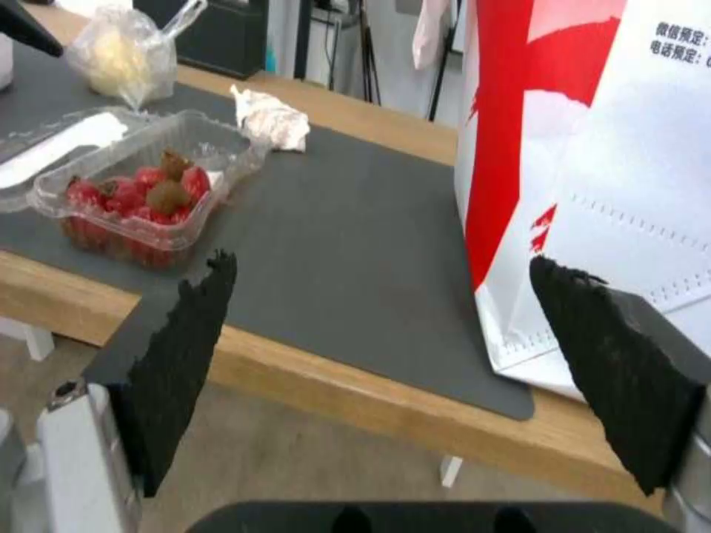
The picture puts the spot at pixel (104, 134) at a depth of 330 mm.
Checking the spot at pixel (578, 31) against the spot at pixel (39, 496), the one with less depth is the spot at pixel (39, 496).
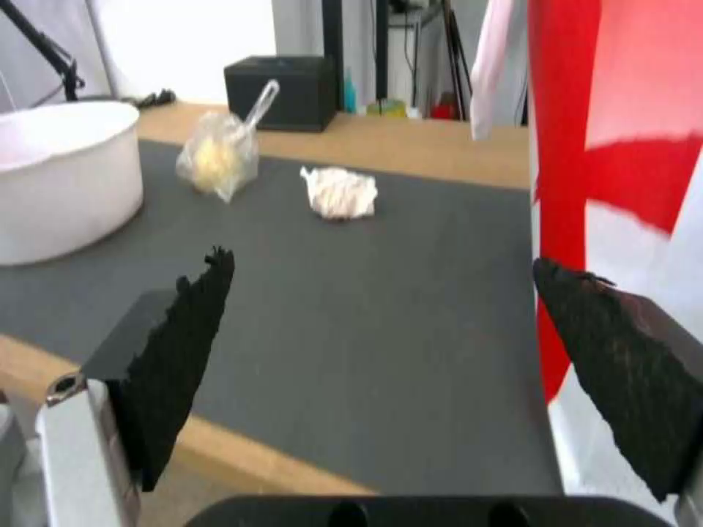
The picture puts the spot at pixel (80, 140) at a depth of 532 mm.
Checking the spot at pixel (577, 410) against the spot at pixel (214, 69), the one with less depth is the spot at pixel (577, 410).
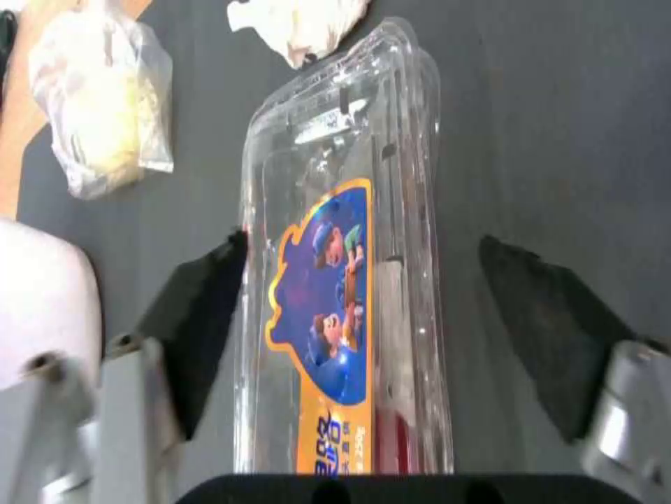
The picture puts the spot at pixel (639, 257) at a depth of 120 mm.
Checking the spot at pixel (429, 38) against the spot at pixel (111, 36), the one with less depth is the spot at pixel (429, 38).
